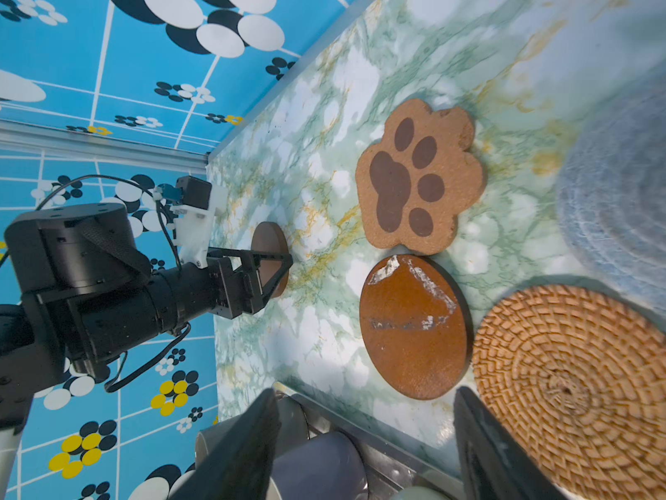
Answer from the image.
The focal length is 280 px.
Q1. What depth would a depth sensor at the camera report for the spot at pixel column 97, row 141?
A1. 644 millimetres

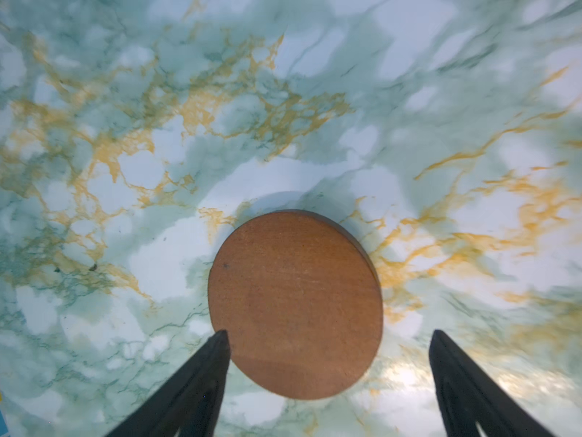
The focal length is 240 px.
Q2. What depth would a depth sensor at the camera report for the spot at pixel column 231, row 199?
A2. 167 millimetres

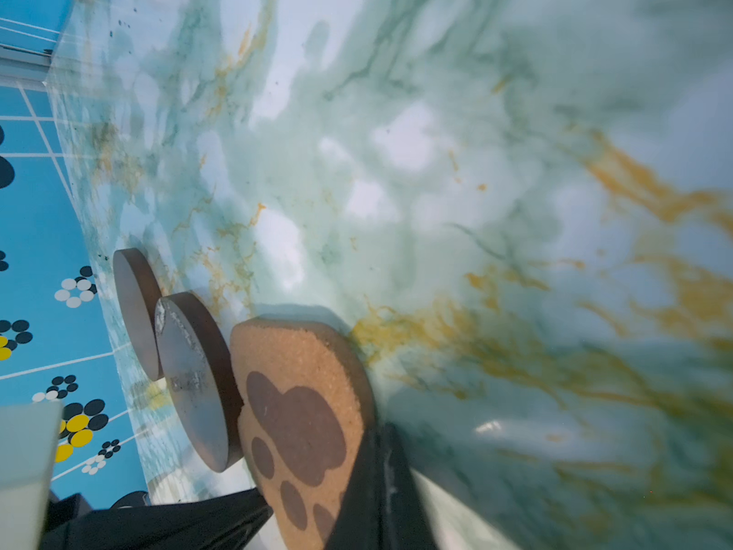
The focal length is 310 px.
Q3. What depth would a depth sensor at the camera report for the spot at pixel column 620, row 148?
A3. 46 millimetres

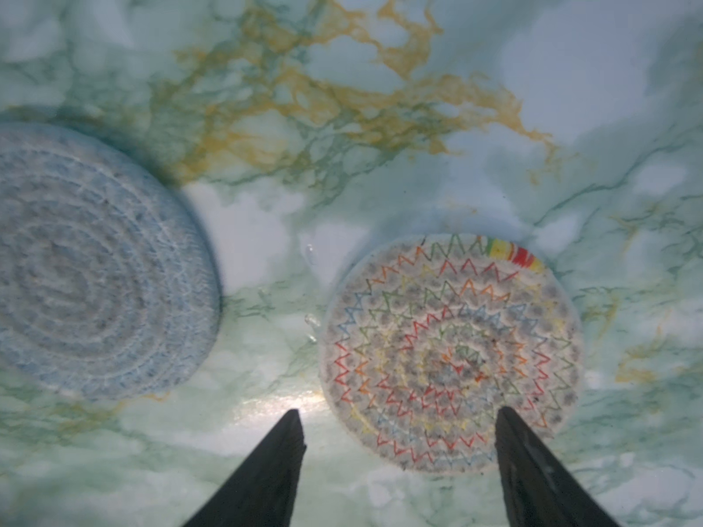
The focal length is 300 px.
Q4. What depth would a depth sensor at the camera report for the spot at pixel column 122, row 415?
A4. 155 millimetres

